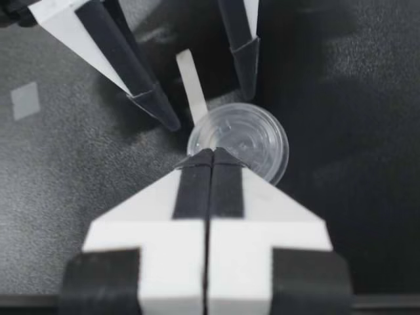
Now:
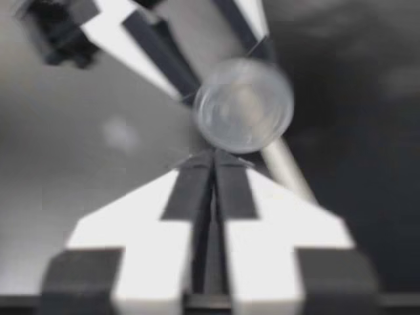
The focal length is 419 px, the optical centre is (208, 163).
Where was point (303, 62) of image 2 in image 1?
[268, 63]
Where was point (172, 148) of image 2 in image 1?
[93, 135]
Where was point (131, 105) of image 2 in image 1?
[46, 68]
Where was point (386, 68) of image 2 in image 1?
[361, 94]
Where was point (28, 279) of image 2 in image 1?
out of view
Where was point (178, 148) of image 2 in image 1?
[100, 137]
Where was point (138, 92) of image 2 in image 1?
[57, 53]
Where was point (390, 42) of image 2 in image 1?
[371, 64]
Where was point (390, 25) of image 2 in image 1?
[374, 44]
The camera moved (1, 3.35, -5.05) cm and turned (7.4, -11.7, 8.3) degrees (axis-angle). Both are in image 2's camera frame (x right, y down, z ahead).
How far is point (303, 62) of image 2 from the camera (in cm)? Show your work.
Same point in image 1: (268, 63)
Lens distortion: small
Corrected for the turn = (268, 63) rotated by (-7.4, 11.7, -8.3) degrees = (345, 101)
Disparity in x = 345 − 303 = 42 px
Pixels from centre = 345 − 208 = 137 px
Depth = (focal length × move right − pixels from centre × move ahead) ÷ disparity = (419 × 1 − 137 × (-5.05)) ÷ 42 = (419 − (-691.85)) ÷ 42 = 1110.85 ÷ 42 = 26.4 cm
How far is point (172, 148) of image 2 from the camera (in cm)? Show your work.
Same point in image 1: (93, 135)
Lens distortion: small
Corrected for the turn = (93, 135) rotated by (-7.4, 11.7, -8.3) degrees = (182, 200)
Disparity in y = 200 − 148 = 52 px
Pixels from centre = 200 − 163 = 37 px
Depth = (focal length × move down − pixels from centre × move ahead) ÷ disparity = (419 × 3.35 − 37 × (-5.05)) ÷ 52 = (1403.65 − (-186.85)) ÷ 52 = 1590.5 ÷ 52 = 30.6 cm
